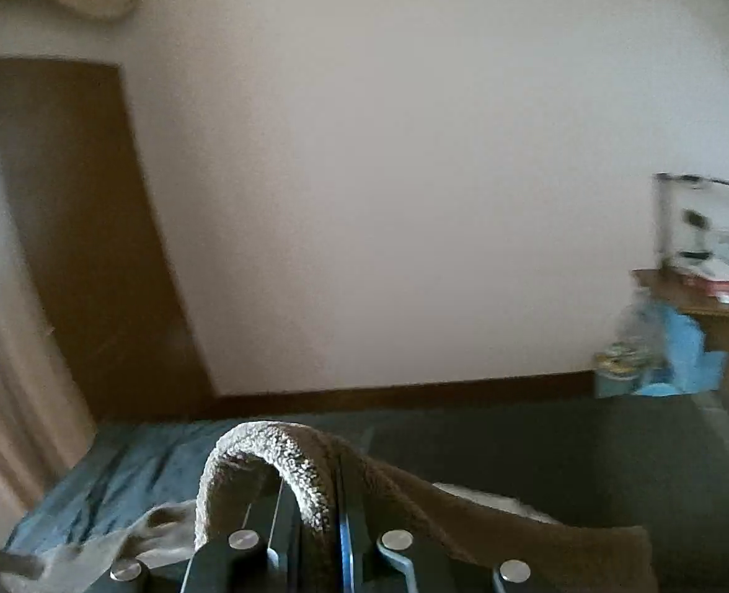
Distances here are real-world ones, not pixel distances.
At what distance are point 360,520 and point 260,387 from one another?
79.88 inches

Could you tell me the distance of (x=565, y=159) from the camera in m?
1.469

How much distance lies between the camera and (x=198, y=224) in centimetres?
169.6

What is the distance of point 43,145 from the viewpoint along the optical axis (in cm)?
99.0

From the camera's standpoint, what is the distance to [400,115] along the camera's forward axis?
4.872ft

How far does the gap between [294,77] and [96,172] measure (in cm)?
92.7

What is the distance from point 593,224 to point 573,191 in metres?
0.183

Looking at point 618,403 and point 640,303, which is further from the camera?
point 640,303

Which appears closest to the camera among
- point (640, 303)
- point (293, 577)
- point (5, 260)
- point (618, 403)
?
point (293, 577)

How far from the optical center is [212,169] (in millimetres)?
1601

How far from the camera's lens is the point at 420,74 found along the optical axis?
55.77 inches

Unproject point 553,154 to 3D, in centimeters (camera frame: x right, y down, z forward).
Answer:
(83.0, -64.4, 146.9)

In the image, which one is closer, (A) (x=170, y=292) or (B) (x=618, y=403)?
(B) (x=618, y=403)

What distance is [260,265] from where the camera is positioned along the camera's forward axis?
5.743ft

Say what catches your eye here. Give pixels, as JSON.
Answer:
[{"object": "fleece hem", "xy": [266, 456]}]

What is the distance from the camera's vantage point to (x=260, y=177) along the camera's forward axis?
161.0cm

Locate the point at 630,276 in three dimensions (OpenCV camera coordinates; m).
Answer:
(1.313, -0.149, 1.573)

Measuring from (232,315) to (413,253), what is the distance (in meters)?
0.927
